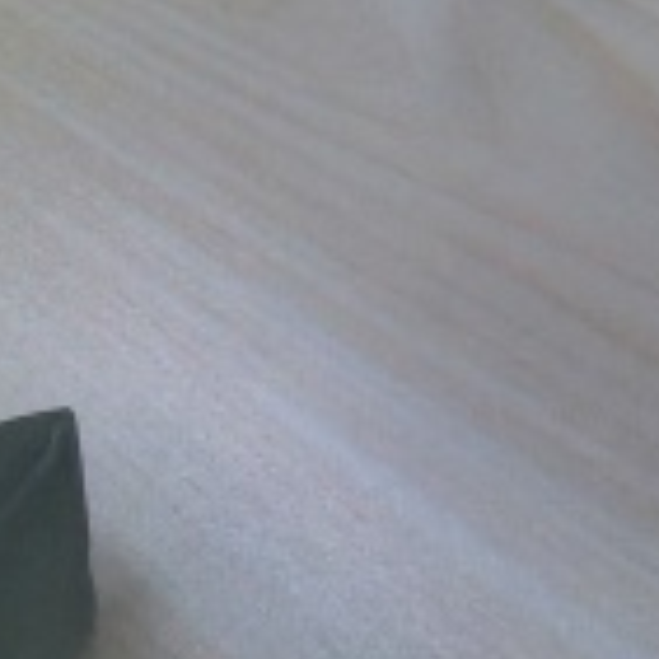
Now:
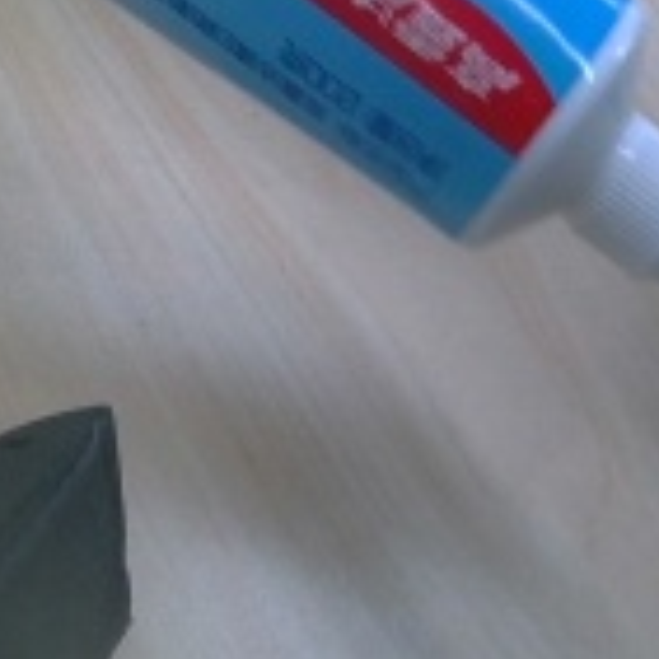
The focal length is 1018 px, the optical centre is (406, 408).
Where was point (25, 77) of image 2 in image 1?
out of view
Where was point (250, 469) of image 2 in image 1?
out of view
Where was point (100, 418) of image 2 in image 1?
on the gripper
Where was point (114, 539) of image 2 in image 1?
on the gripper
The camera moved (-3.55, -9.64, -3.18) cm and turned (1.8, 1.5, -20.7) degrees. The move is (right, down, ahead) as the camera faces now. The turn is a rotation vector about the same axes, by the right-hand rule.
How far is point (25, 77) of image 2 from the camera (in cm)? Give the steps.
In image 1: out of view, so can't triangulate
Depth by eye ≈ 21.4 cm
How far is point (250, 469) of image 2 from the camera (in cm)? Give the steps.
In image 1: out of view, so can't triangulate
Depth by eye ≈ 18.0 cm
